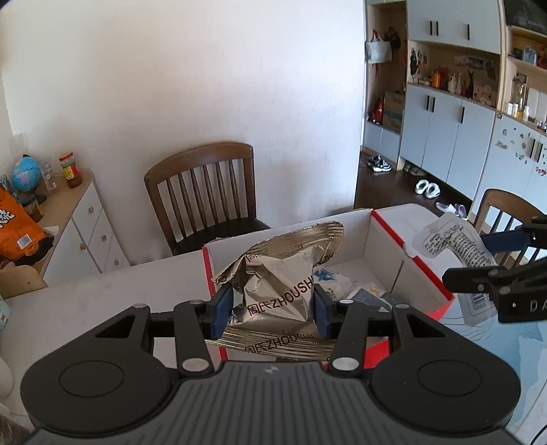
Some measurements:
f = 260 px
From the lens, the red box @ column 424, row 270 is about 29.3cm away.
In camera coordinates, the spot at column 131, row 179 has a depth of 94.2cm.
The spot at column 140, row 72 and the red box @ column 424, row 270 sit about 102.3cm from each other.
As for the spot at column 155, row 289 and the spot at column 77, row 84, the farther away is the spot at column 77, row 84.
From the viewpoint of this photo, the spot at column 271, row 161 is 113.6cm away.
